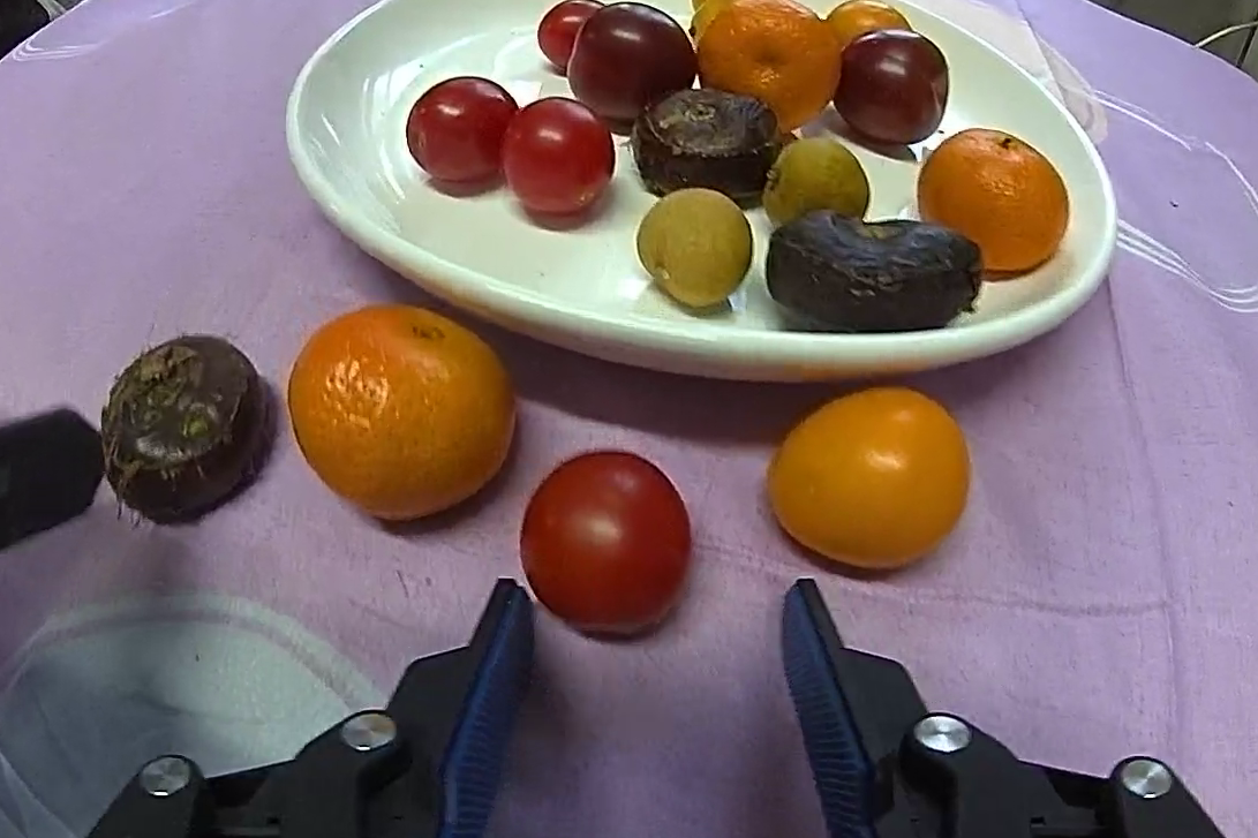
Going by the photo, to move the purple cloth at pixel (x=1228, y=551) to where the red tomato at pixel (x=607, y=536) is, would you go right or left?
left
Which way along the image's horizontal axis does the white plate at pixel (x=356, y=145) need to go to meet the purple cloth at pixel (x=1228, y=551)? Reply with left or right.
right
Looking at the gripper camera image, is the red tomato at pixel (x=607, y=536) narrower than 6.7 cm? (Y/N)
Y.
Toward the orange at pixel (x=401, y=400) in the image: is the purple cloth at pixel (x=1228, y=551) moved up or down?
up
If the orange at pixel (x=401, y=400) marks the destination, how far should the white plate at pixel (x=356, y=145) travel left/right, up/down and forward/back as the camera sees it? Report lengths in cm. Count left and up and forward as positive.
[-4.5, -7.6, -6.9]
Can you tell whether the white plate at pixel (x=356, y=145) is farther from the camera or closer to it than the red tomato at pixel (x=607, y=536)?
farther
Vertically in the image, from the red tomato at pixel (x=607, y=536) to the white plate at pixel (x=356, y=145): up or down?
up
